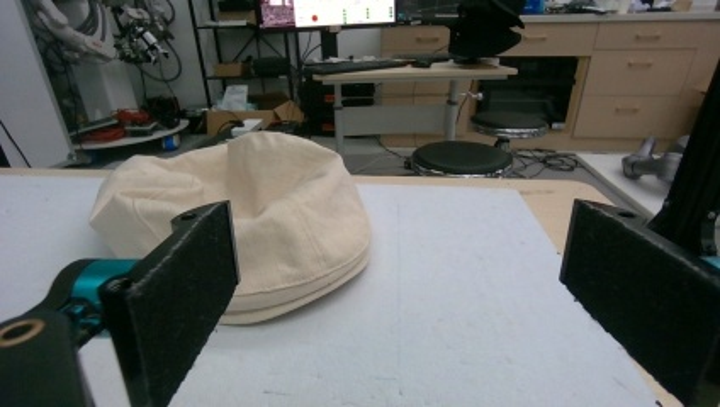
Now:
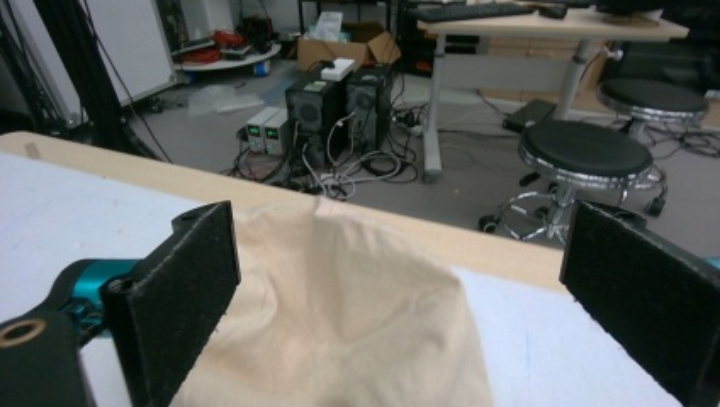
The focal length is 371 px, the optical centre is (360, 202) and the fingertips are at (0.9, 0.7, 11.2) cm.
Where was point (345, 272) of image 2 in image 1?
[256, 167]
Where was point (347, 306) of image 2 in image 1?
[259, 190]
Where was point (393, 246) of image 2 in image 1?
[288, 140]
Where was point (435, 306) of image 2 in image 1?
[325, 173]
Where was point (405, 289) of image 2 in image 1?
[300, 169]
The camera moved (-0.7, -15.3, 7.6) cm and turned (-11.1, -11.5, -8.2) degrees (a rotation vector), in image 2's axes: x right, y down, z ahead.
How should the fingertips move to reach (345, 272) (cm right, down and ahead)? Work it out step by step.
Match in image 1: (256, 167)
Lens distortion: small
With the camera's turn undone = (256, 167) rotated by (11.1, 11.5, 8.2) degrees = (342, 85)
Parallax in y = 85 - 272 = -187 px
Pixels from centre = 85 - 202 = -117 px
Depth = (focal length × move down - pixels from centre × move ahead) / parallax = (371 × (-15.3) - (-117) × 7.6) / (-187) = (-5676.3 - (-889.2)) / (-187) = -4787.1 / (-187) = 25.6 cm
Right of the camera = (x - centre x) × depth / focal length = (345 - 360) × 25.6 / 371 = -1.0 cm
Down from the camera = (y - centre y) × depth / focal length = (272 - 202) × 25.6 / 371 = 4.8 cm
From the fingertips = (right, down, depth) - fingertips = (-1.0, 4.8, 25.6) - (0.9, 0.7, 11.2) = (-1.9, 4.1, 14.4) cm
Between the fingers? no
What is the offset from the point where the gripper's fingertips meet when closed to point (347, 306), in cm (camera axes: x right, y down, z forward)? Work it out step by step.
Match in image 1: (259, 190)
Lens distortion: small
With the camera's turn undone = (259, 190) rotated by (11.1, 11.5, 8.2) degrees = (342, 109)
Parallax in y = 109 - 306 = -197 px
Pixels from centre = 109 - 202 = -93 px
Depth = (focal length × move down - pixels from centre × move ahead) / parallax = (371 × (-15.3) - (-93) × 7.6) / (-197) = (-5676.3 - (-706.8)) / (-197) = -4969.5 / (-197) = 25.2 cm
Right of the camera = (x - centre x) × depth / focal length = (347 - 360) × 25.2 / 371 = -0.9 cm
Down from the camera = (y - centre y) × depth / focal length = (306 - 202) × 25.2 / 371 = 7.1 cm
From the fingertips = (right, down, depth) - fingertips = (-0.9, 7.1, 25.2) - (0.9, 0.7, 11.2) = (-1.8, 6.4, 14.0) cm
Between the fingers? no
